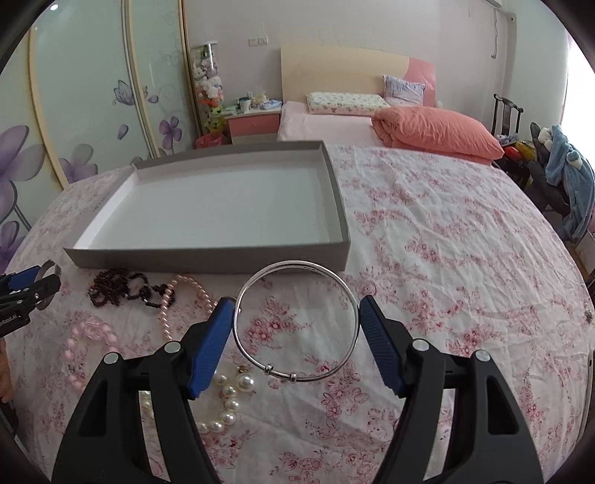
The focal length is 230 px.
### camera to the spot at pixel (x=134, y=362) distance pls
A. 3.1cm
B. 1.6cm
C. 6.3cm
C

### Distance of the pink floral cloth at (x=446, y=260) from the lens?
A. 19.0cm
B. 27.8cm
A

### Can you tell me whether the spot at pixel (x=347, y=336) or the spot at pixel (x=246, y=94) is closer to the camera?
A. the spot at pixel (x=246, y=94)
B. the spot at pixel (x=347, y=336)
B

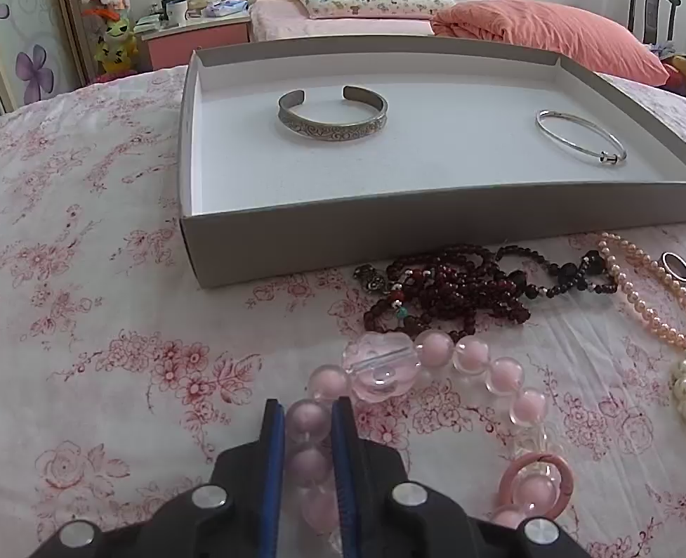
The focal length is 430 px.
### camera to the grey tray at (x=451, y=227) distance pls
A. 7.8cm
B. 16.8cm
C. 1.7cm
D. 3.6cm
B

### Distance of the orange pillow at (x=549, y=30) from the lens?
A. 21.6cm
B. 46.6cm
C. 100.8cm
C

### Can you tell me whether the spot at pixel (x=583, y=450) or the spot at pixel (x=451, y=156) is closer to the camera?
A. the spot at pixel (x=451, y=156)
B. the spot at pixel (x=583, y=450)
B

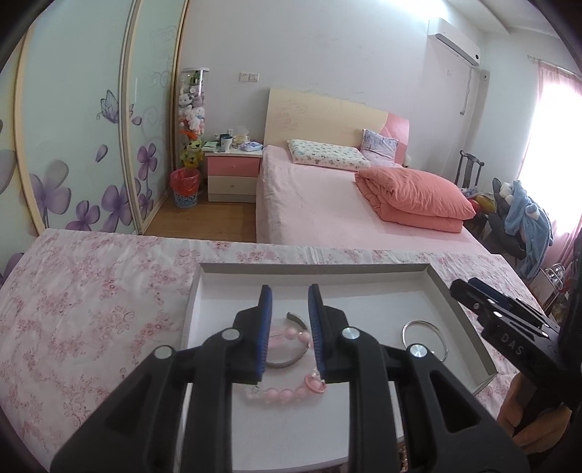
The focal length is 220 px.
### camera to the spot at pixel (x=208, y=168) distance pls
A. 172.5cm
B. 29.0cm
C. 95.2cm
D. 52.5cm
A

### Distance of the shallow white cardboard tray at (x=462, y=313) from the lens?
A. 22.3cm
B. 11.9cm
A

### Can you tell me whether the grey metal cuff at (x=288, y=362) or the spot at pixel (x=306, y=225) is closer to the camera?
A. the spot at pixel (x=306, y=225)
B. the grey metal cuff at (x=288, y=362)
B

